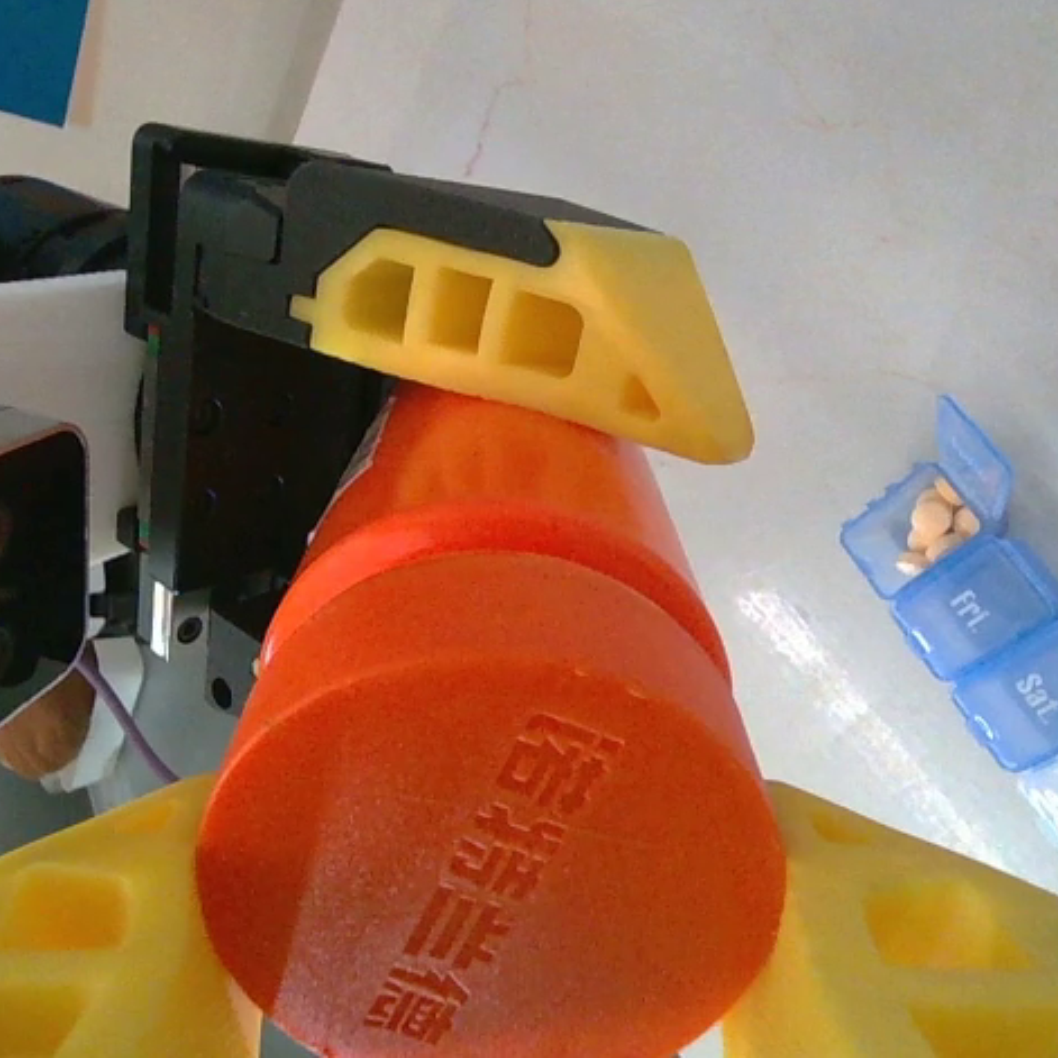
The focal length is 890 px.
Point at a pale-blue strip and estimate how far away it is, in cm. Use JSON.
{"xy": [1032, 641], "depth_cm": 23.7}
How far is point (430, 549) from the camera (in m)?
0.088
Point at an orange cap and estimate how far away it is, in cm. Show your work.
Location: (490, 856)
Endpoints: (210, 805), (767, 805)
Span in the image = 767 - 210 = 557 px
Real span ≈ 4.4 cm
Depth = focal length · real span / span in the image = 890 · 4.4 / 557 = 7.0 cm
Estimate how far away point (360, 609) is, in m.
0.076
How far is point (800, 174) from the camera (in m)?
0.316
